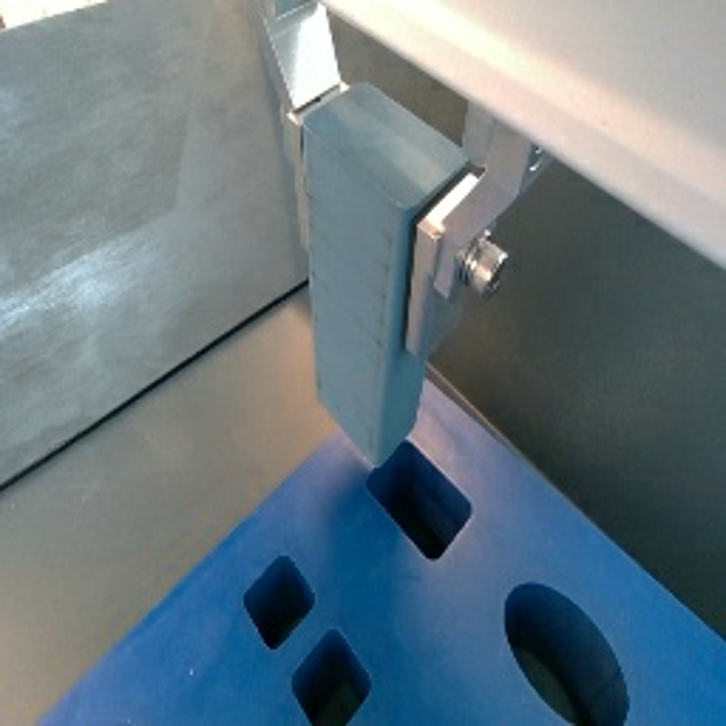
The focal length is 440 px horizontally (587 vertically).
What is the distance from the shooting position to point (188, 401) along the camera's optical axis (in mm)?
308

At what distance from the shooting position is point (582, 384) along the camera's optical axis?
0.233m

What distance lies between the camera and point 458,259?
4.13 inches

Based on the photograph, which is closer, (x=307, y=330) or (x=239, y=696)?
(x=239, y=696)

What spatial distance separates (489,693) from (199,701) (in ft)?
0.342

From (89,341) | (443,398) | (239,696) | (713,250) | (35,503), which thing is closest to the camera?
(713,250)

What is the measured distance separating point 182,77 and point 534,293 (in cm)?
28.8

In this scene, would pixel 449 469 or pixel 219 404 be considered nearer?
pixel 449 469

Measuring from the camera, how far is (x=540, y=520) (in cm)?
19.1

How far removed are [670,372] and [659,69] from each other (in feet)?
0.577

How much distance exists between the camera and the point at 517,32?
0.073 m

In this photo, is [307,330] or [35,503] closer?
[35,503]

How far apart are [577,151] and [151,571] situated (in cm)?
25.1

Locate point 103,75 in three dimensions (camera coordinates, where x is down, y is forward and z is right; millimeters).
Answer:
(-157, 318, -182)

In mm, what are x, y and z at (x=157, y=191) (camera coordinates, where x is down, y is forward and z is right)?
(-96, 327, -147)

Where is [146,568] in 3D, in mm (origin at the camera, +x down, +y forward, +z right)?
(85, 243, -115)

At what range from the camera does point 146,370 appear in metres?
0.313

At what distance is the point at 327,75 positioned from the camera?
12.4cm

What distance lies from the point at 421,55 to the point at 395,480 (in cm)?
16.8

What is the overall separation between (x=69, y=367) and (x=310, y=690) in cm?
23.0

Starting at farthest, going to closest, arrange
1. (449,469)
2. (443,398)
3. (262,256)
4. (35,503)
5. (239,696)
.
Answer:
(262,256) > (35,503) > (443,398) > (449,469) > (239,696)

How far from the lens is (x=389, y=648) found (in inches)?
6.54

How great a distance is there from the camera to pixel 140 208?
1.054ft
